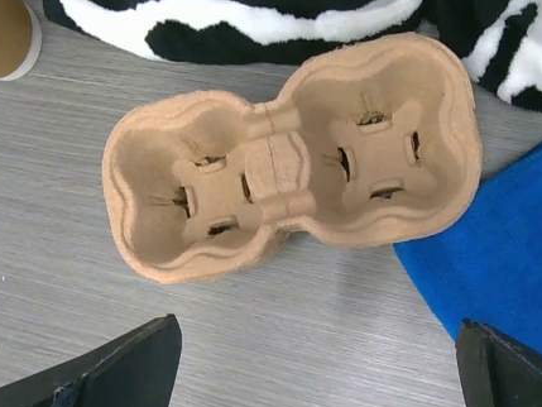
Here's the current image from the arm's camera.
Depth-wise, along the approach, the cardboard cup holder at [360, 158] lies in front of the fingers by 166 millimetres.
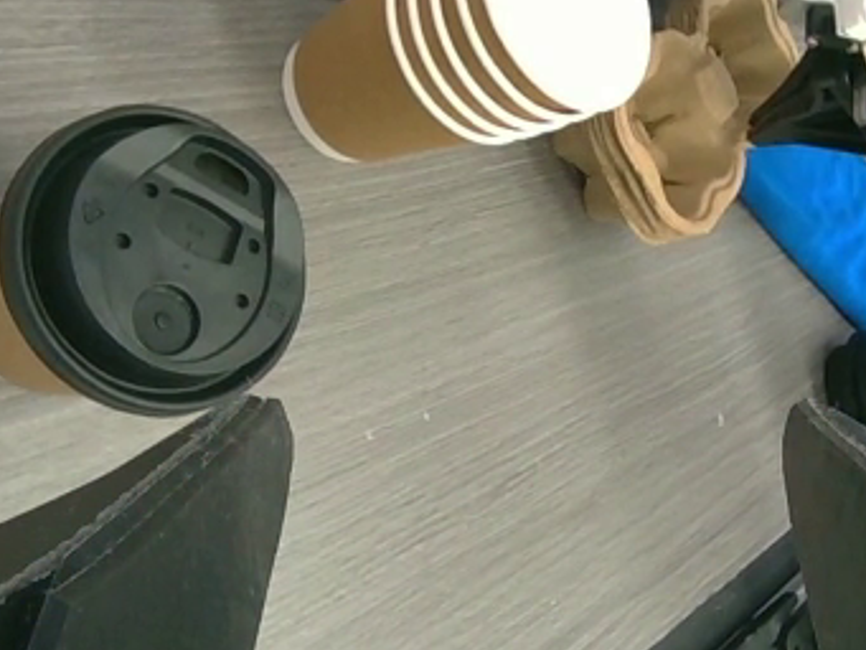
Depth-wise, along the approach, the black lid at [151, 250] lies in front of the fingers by 100 millimetres.
